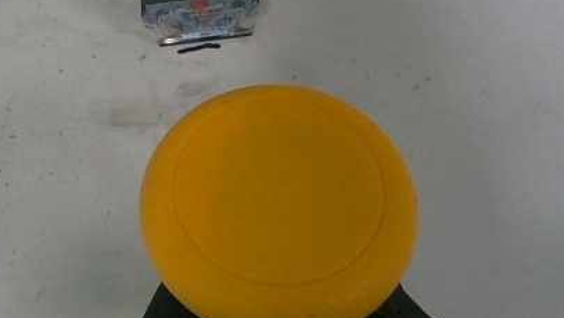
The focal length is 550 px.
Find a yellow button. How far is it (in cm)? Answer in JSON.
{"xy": [279, 200], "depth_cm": 7.3}
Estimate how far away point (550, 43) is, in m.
0.17
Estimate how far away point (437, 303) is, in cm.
14.9
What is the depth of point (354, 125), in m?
0.08
